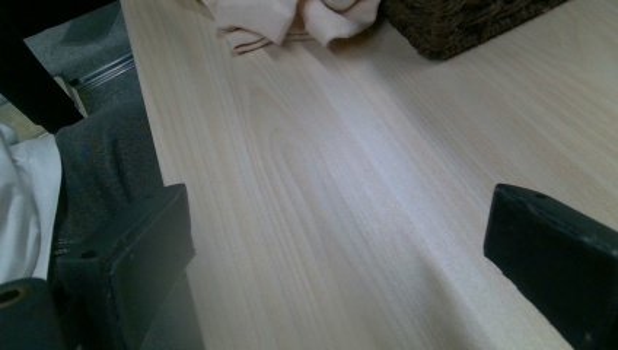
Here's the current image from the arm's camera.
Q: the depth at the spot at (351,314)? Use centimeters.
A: 13.3 cm.
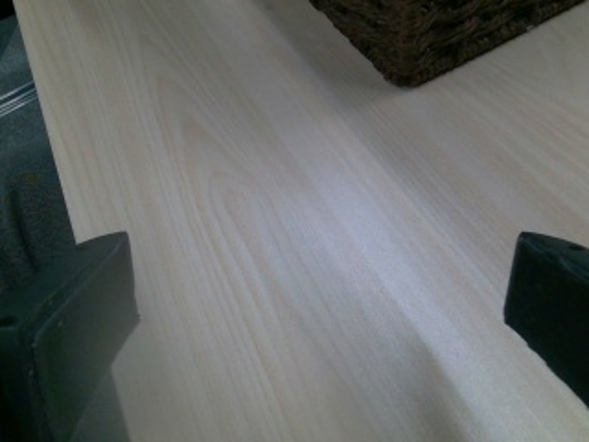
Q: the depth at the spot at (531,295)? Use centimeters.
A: 8.7 cm.
